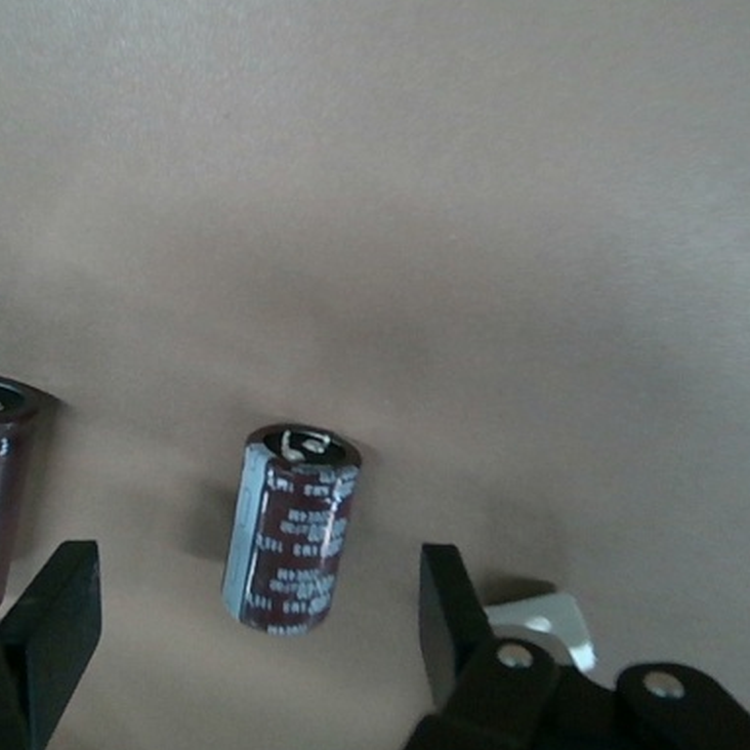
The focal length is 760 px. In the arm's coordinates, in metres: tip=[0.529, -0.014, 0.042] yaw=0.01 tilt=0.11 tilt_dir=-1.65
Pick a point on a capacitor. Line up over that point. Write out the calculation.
Capacitor: at (293, 526)
Going straight down, the gripper lands at: (264, 546)
Offset right in the image: about 0.008 m
Offset up in the image: about 0.005 m
Image right, in the arm's axes = (cos(yaw), sin(yaw)) = (cos(0.01), sin(0.01)) = (1.000, 0.010)
Image up, in the arm's axes = (-sin(yaw), cos(yaw)) = (-0.010, 1.000)
Move = offset right * image right + offset up * image up = 0.008 * (1.000, 0.010) + 0.005 * (-0.010, 1.000) = (0.008, 0.005) m
Target = tip + move = (0.529, -0.014) + (0.008, 0.005) = (0.537, -0.009) m
Distance to move = sqrt(0.008^2 + 0.005^2) = 0.009 m
Lined up already (within 0.02 m)? 0.009 < 0.02, so yes
